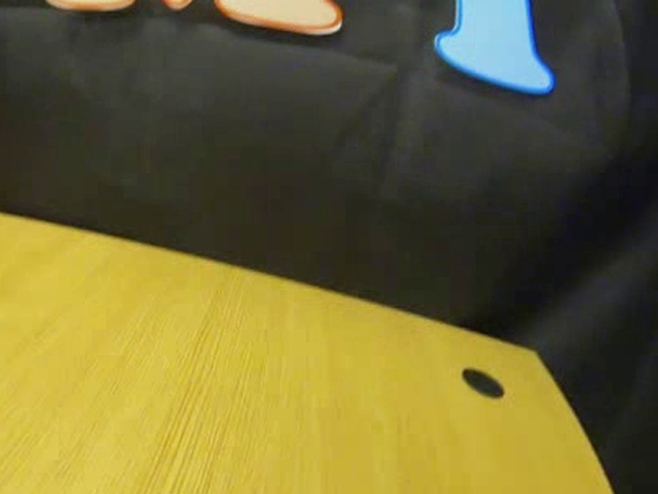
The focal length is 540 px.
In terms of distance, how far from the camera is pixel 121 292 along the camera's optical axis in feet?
1.655

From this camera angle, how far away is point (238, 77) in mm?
593

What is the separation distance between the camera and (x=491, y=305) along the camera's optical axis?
706 millimetres

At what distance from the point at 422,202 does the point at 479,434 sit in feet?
1.028

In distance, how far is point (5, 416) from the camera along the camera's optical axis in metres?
0.273

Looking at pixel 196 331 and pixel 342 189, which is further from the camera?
pixel 342 189

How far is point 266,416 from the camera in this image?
0.381 metres

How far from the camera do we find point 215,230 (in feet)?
2.118

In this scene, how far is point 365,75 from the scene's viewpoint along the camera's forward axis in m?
0.606

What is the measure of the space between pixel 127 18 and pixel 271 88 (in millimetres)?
196

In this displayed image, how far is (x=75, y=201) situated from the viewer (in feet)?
2.015

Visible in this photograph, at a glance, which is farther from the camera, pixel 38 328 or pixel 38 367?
pixel 38 328

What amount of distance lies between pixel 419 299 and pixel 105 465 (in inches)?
19.74

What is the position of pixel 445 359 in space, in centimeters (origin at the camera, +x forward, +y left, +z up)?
(60.1, -14.7, -13.7)

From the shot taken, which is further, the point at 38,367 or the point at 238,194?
the point at 238,194

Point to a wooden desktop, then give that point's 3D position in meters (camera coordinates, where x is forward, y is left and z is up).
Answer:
(158,382), at (0.376, 0.129, -0.120)

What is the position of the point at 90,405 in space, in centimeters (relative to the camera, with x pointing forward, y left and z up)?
(31.9, 16.3, -12.7)

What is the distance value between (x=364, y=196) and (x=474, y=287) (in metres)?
0.205
